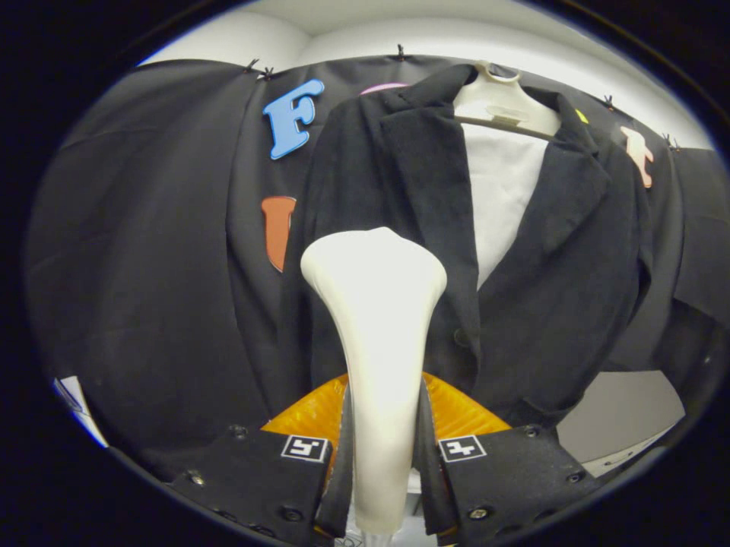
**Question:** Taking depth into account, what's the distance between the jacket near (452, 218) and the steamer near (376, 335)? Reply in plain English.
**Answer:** The straight-line distance between the jacket near (452, 218) and the steamer near (376, 335) is 123 mm.

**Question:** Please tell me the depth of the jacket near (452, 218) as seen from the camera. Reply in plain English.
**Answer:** Along the camera's viewing axis, the jacket near (452, 218) is 182 mm out.

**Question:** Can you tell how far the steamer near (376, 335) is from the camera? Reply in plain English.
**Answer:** The steamer near (376, 335) has a depth from the camera of 124 mm.

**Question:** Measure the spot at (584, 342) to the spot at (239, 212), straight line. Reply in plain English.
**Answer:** The distance of the spot at (584, 342) from the spot at (239, 212) is about 962 mm.

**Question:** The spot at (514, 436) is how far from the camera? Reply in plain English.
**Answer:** The camera sees the spot at (514, 436) at a depth of 53 mm.

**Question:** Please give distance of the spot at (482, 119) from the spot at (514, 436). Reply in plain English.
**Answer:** The spot at (482, 119) and the spot at (514, 436) are 282 mm apart.

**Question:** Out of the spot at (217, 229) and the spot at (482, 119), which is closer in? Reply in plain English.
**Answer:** In the comparison between the spot at (217, 229) and the spot at (482, 119), the closer to the camera is the spot at (482, 119).

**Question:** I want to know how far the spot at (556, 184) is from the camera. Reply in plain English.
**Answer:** The distance between the camera and the spot at (556, 184) comes out to 140 mm.

